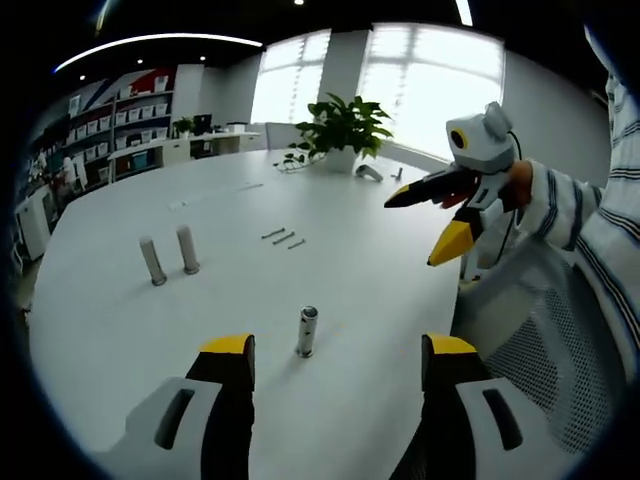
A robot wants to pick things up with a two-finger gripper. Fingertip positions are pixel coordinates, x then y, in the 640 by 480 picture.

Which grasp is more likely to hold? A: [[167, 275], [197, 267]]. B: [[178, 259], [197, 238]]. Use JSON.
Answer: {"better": "B", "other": "misses"}

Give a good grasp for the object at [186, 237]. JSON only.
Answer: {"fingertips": [[173, 252], [201, 244]]}

